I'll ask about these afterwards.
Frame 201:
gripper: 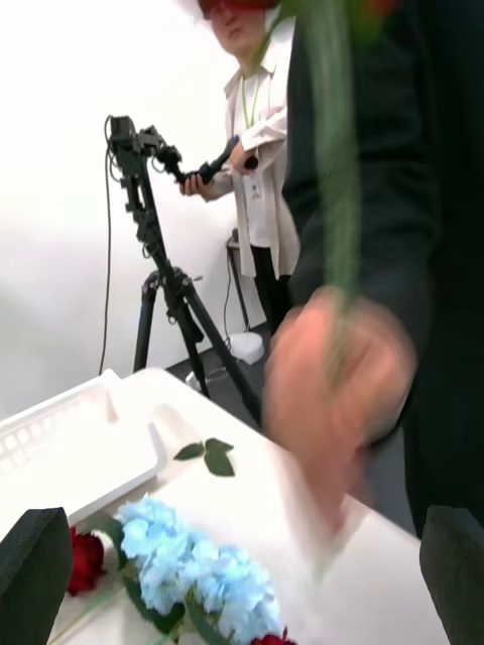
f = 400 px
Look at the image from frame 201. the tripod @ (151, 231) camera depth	105.9 cm
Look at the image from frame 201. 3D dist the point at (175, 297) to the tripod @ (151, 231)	20.1 cm
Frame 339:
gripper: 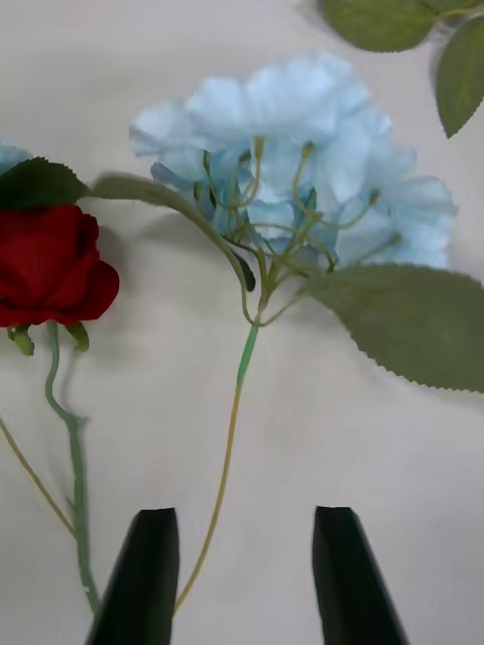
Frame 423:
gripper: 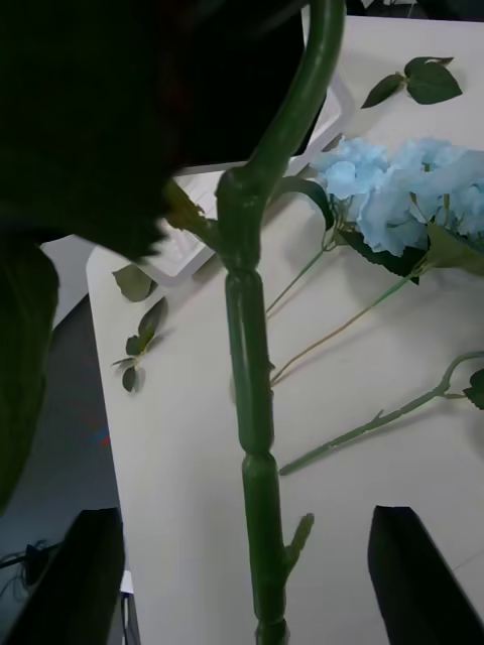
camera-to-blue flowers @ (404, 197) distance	30.3 cm
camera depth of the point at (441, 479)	29.3 cm
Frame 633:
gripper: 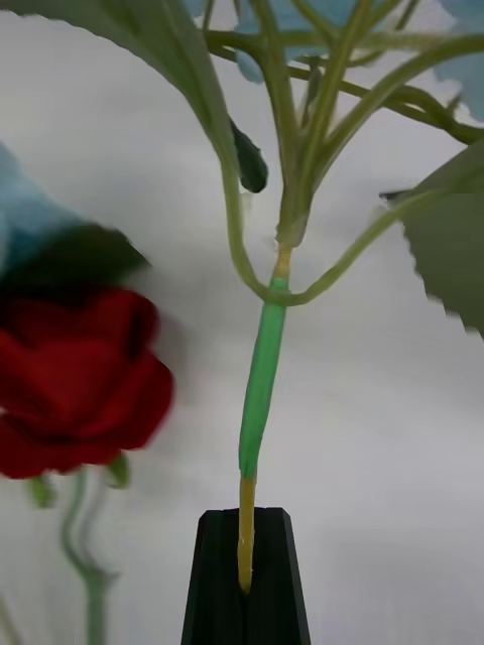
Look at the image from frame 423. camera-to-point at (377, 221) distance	34.4 cm
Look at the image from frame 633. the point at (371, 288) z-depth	19.4 cm
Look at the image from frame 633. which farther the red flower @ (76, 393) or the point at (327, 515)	The point at (327, 515)
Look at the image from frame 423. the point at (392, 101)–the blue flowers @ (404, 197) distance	30.3 cm
